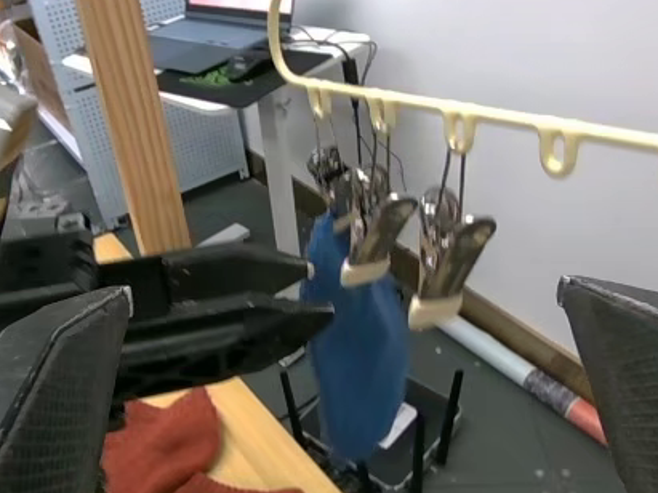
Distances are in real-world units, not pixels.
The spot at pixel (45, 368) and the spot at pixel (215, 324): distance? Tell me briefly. About 11.2 centimeters apart.
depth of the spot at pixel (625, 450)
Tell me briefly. Its depth is about 9.2 centimeters.
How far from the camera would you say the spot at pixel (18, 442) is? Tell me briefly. That's 6.3 centimeters.
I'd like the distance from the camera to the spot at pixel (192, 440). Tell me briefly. Depth: 39.8 centimeters.
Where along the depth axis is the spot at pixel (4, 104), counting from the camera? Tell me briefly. Somewhere near 15.6 centimeters.
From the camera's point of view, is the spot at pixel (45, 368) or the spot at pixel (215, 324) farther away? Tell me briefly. The farther one is the spot at pixel (215, 324).
